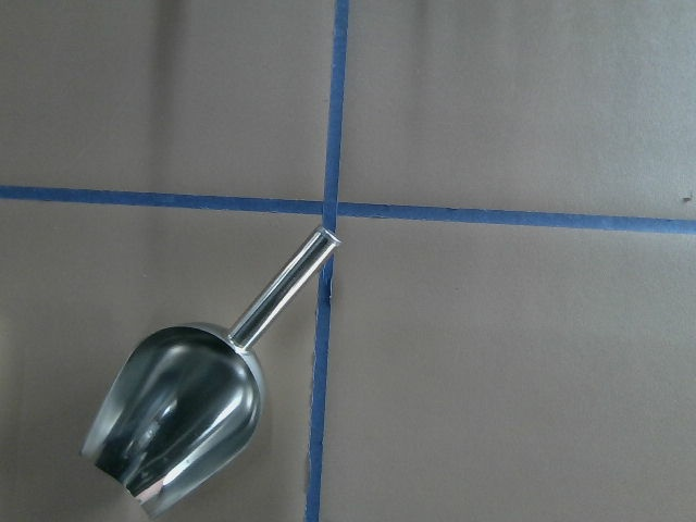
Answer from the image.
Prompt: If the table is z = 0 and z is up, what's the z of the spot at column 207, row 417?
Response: approximately 3.6 cm

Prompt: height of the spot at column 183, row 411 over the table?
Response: approximately 3.7 cm

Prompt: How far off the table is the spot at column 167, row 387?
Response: approximately 3.9 cm

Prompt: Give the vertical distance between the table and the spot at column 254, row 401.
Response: approximately 3.6 cm

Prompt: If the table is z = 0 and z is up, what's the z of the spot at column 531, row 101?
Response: approximately 0.0 cm

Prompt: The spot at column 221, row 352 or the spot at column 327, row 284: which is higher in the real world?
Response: the spot at column 221, row 352

